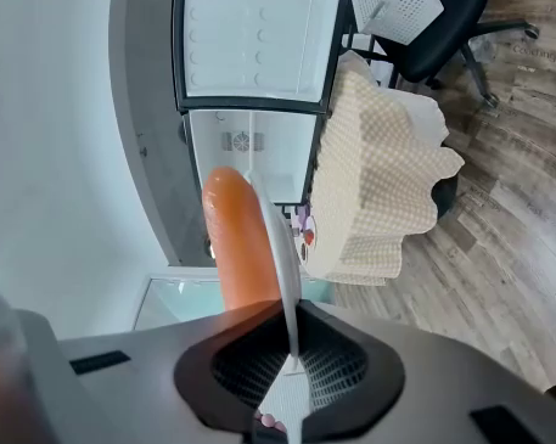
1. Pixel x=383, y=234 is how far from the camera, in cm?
approx. 43.0 cm
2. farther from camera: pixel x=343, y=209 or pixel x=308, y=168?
pixel x=308, y=168
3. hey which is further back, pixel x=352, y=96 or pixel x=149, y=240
pixel x=149, y=240
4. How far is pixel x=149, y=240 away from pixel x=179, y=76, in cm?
approx. 188.7 cm
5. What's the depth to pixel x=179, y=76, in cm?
approx. 36.3 cm
